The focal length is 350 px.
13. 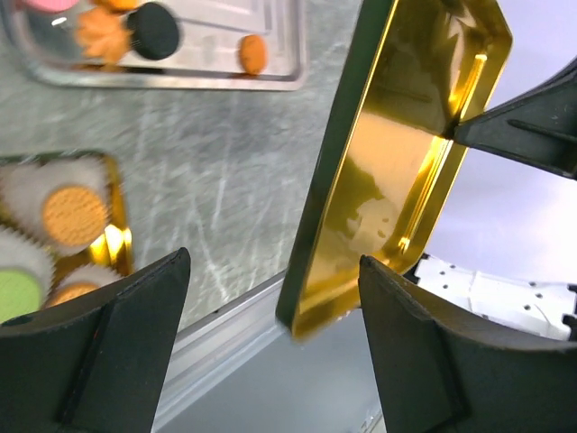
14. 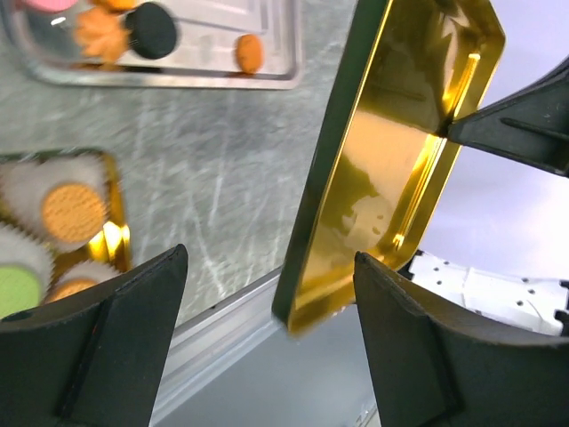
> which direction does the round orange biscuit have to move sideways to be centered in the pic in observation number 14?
right
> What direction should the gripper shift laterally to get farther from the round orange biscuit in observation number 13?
right
